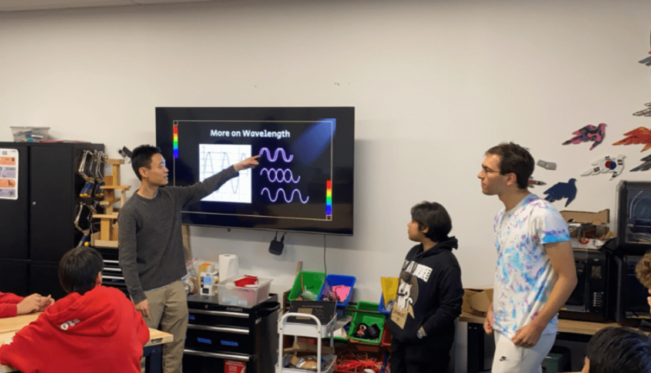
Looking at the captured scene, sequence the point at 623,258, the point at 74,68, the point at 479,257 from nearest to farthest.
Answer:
the point at 623,258
the point at 479,257
the point at 74,68

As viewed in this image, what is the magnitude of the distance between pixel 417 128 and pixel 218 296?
5.87ft

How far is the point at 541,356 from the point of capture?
91.4 inches

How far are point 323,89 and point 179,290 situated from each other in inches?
67.7

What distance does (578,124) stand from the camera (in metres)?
3.63

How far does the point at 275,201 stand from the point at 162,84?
4.45 ft

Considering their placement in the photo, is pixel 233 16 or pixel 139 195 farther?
pixel 233 16

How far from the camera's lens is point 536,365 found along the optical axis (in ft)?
7.69

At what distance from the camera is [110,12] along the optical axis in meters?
4.57

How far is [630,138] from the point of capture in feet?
11.7

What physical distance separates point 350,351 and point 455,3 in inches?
95.2

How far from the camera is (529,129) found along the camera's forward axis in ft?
12.2

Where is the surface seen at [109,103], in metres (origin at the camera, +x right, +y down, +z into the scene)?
(-1.74, -0.67, 4.61)

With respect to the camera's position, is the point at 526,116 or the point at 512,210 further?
the point at 526,116

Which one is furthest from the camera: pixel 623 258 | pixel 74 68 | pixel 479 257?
pixel 74 68

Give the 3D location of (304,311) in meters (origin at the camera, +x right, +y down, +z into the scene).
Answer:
(-0.13, 0.76, 3.49)

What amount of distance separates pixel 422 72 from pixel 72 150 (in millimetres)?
2620

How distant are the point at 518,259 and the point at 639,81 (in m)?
1.95

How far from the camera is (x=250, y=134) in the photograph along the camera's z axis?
407 centimetres

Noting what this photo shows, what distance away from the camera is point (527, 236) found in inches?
89.4

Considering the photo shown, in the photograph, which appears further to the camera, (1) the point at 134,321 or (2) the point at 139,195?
(2) the point at 139,195

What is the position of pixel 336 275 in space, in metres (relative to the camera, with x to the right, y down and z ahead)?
(0.08, 0.63, 4.05)

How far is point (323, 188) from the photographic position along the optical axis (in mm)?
3936
